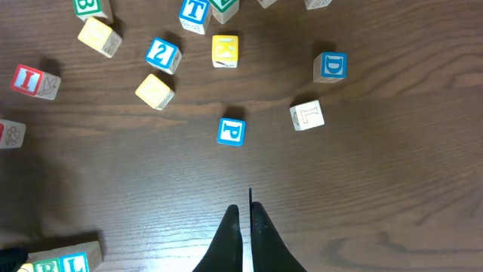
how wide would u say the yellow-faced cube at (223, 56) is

3.0cm

